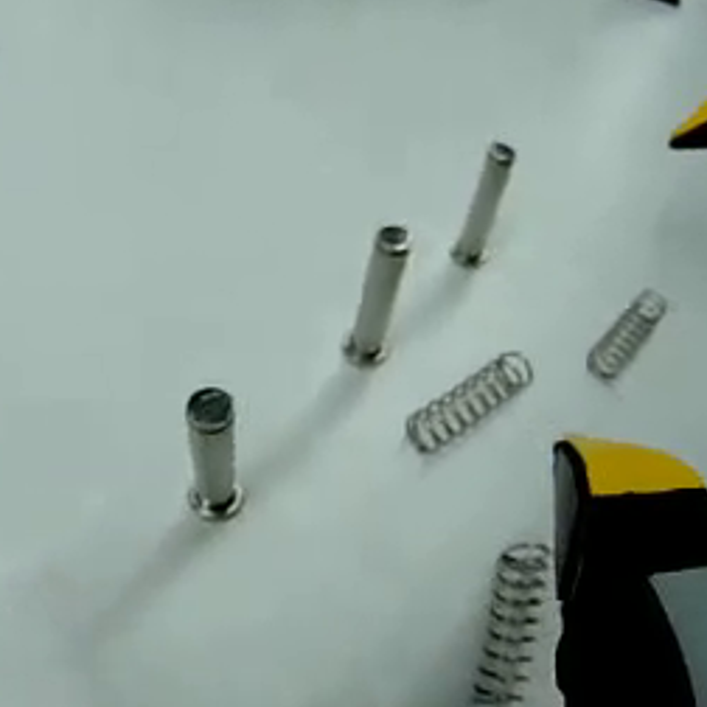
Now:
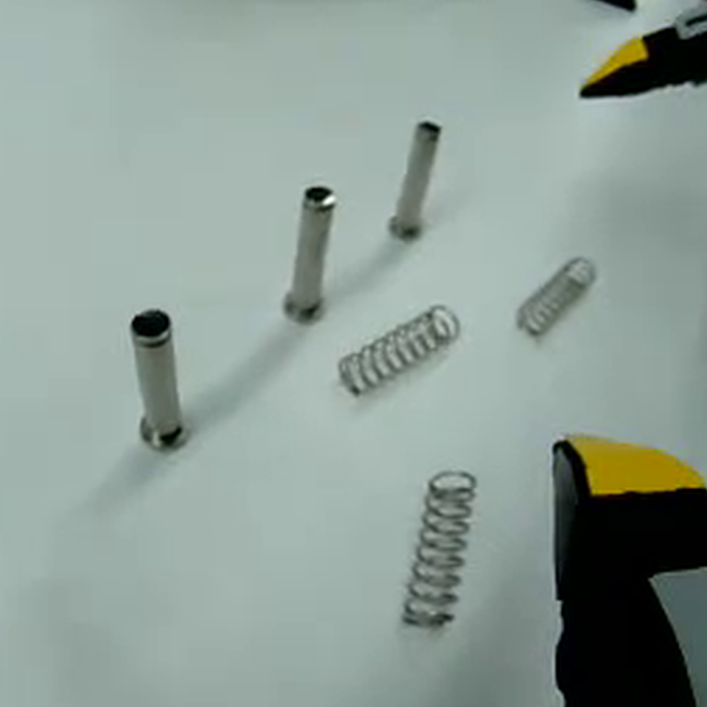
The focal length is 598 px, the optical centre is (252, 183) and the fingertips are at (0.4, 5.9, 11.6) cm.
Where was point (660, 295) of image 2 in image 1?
out of view
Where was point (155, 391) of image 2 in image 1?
[208, 462]
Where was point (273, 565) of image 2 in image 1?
[336, 643]
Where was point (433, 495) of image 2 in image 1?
[506, 566]
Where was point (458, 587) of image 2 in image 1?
[528, 665]
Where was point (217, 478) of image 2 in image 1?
[275, 548]
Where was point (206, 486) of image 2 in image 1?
[263, 558]
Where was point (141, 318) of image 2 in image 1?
[198, 397]
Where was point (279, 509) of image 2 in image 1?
[342, 582]
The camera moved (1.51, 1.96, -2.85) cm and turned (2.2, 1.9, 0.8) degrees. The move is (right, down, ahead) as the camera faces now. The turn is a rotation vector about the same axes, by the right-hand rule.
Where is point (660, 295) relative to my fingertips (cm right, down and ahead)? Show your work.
Same point in image 1: out of view, so can't triangulate
Depth by eye ≈ 25.4 cm
Right of the camera ≈ 21.2 cm
Down from the camera ≈ 5.8 cm
Offset = (right, down, depth) - fingertips = (21.2, 5.8, 25.4) - (0.4, 5.9, 11.6) = (20.8, -0.1, 13.8) cm
Would the fingertips close on that exact spot? no
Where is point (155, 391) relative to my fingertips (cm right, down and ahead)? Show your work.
Same point in image 1: (208, 462)
Lens distortion: too large to triangulate
Depth by eye ≈ 17.1 cm
Right of the camera ≈ -2.9 cm
Down from the camera ≈ 6.3 cm
Offset = (right, down, depth) - fingertips = (-2.9, 6.3, 17.1) - (0.4, 5.9, 11.6) = (-3.3, 0.4, 5.5) cm
Would the fingertips close on that exact spot? no
